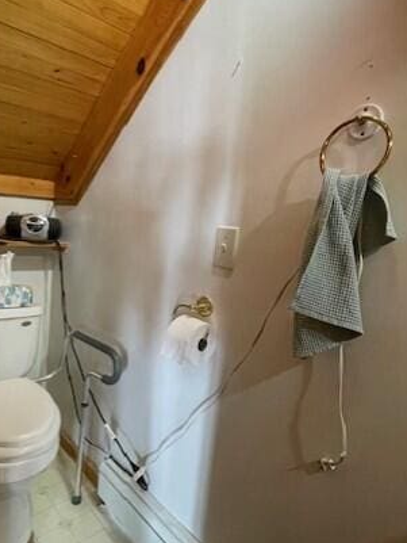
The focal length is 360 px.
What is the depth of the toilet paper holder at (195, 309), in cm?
114.8
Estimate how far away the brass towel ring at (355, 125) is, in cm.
78.8
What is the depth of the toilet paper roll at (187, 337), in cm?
109.4
